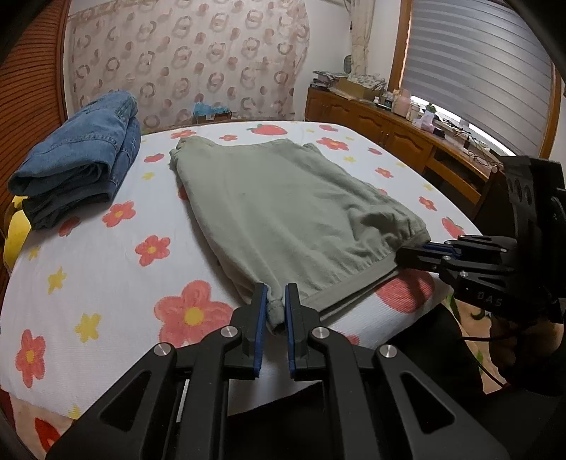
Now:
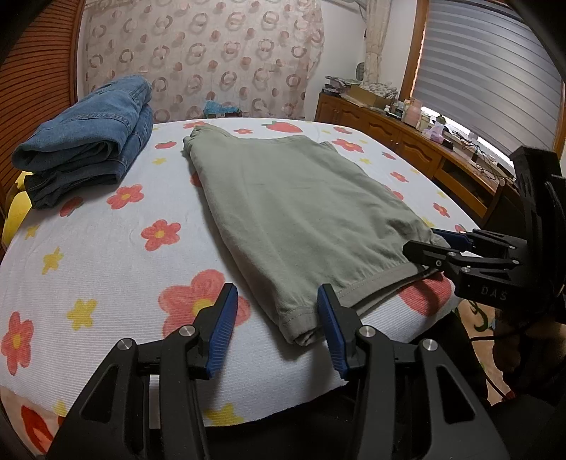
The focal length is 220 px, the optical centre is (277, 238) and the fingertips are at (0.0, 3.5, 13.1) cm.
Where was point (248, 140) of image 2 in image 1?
[232, 147]
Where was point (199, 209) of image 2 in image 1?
[187, 223]
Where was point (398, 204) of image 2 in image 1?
[381, 202]
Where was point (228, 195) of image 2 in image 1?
[213, 206]
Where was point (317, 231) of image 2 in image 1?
[296, 238]
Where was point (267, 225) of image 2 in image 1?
[250, 234]
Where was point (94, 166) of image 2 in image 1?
[87, 187]
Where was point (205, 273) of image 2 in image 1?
[193, 284]
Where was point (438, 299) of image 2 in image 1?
[419, 296]
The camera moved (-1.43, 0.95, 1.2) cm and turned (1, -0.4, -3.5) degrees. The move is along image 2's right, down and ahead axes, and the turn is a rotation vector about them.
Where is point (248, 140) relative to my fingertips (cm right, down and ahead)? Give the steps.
In image 1: (232, 147)
Lens distortion: too large to triangulate
Depth ≈ 28.0 cm
Right of the camera ≈ -3.9 cm
Down from the camera ≈ -13.5 cm
Offset = (right, down, depth) - fingertips = (-3.9, -13.5, 28.0) - (0.0, 3.5, 13.1) = (-3.9, -17.0, 14.9) cm
Would the fingertips close on that exact spot? no
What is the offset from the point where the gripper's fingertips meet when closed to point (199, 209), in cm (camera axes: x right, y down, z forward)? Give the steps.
In image 1: (187, 223)
Lens distortion: small
Without the rotation = (187, 223) rotated by (-1, 0.4, 3.5) degrees = (190, 221)
Disparity in y = 221 - 209 = 12 px
Pixels from centre = 221 - 238 = -17 px
Depth = (focal length · move down - pixels from centre · move ahead) / disparity = (220 · 0.95 - (-17) · 1.2) / 12 = (209 - (-20.4)) / 12 = 229.4 / 12 = 19.1 cm
Right of the camera ≈ -7.1 cm
Down from the camera ≈ -2.6 cm
Offset = (right, down, depth) - fingertips = (-7.1, -2.6, 19.1) - (0.0, 3.5, 13.1) = (-7.1, -6.1, 6.0) cm
Would the fingertips close on that exact spot? no
